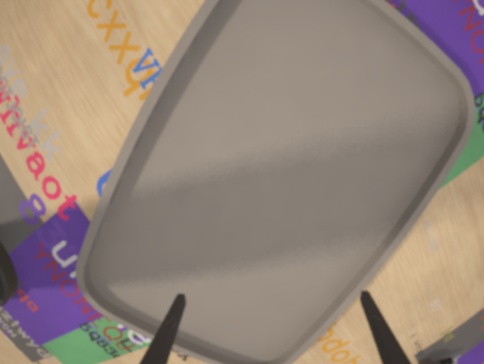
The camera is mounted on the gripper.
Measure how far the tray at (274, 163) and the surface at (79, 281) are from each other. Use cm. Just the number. 17.8
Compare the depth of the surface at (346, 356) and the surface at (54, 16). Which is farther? surface at (346, 356)
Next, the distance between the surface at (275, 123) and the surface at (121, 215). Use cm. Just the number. 12.4
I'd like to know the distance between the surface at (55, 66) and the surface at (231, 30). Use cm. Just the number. 12.6
